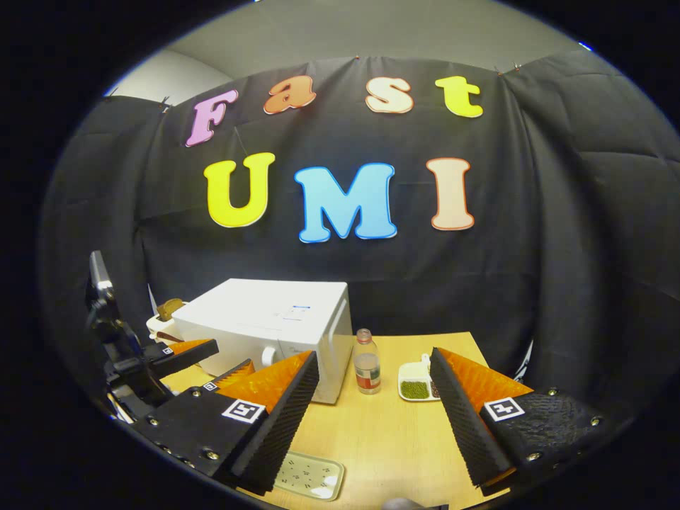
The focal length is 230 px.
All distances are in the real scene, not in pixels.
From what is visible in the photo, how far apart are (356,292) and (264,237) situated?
410 mm

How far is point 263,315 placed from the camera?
44.4 centimetres

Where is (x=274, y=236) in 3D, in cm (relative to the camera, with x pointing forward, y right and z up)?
(80.8, -24.2, 7.5)

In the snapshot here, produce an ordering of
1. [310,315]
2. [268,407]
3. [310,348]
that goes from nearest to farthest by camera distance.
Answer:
[268,407] < [310,348] < [310,315]

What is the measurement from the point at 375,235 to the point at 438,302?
357 mm

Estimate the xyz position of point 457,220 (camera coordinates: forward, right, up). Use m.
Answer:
(0.703, 0.403, 0.139)

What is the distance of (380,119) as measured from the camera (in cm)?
69.0

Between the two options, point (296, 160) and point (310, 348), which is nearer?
point (310, 348)

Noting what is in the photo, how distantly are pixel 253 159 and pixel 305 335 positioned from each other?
0.755m

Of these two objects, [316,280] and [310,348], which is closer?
[310,348]

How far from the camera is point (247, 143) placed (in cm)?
76.2

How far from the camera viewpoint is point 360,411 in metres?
0.393

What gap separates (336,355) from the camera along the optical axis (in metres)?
0.454

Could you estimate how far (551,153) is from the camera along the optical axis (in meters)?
0.454

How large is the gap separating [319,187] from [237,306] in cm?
51.3

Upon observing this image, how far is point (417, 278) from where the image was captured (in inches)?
29.50

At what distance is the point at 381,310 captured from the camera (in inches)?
30.96

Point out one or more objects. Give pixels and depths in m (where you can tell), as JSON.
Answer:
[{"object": "bottle", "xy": [367, 371], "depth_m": 0.421}, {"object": "pale tray", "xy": [308, 477]}, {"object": "microwave oven", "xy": [270, 322], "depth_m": 0.414}, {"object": "worktop", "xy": [380, 432], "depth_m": 0.321}]
